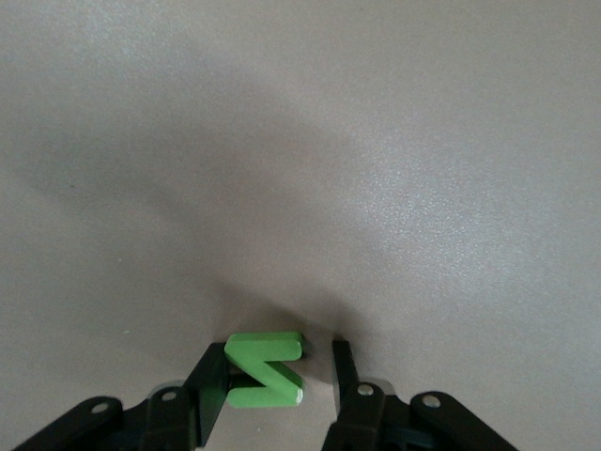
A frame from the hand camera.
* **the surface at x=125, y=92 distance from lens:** 13.8 centimetres.
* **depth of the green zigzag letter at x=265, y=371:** 14.6 centimetres.
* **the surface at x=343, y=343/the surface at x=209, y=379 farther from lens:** The surface at x=343, y=343.
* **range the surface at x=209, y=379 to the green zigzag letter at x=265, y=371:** 2.5 centimetres.
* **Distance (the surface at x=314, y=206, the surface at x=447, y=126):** 6.1 centimetres.
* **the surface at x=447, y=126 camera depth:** 14.2 centimetres.
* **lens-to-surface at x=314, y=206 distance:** 14.5 centimetres.
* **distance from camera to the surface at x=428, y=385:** 15.7 centimetres.
